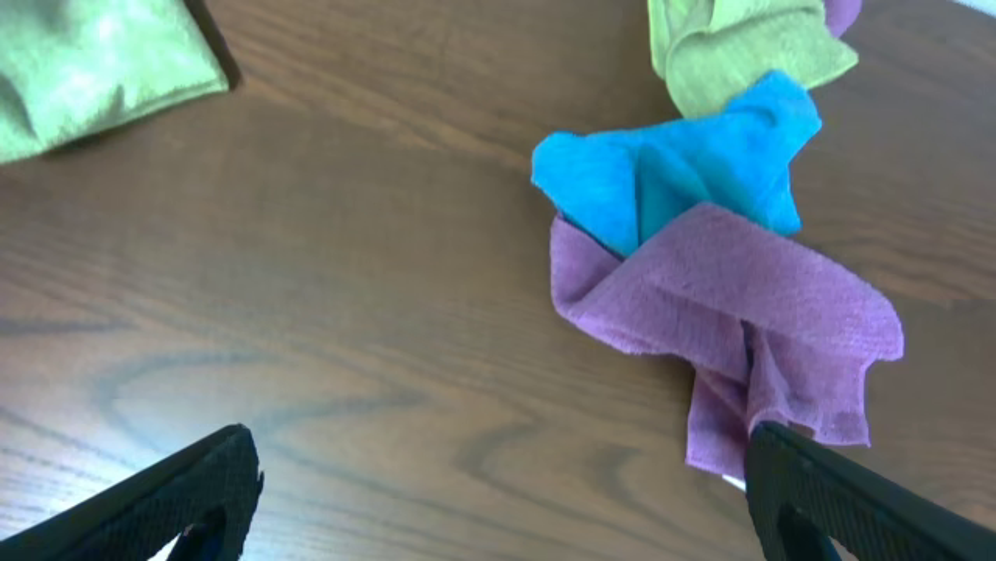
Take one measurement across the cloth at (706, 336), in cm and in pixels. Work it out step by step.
Physical span ≈ 27.2 cm
Opposite edges: (551, 263), (862, 410)
Span in pixels = √((862 − 551)² + (410 − 263)²) = 344 px
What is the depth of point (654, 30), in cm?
44.7
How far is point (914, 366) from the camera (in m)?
0.427
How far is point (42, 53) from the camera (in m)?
0.311
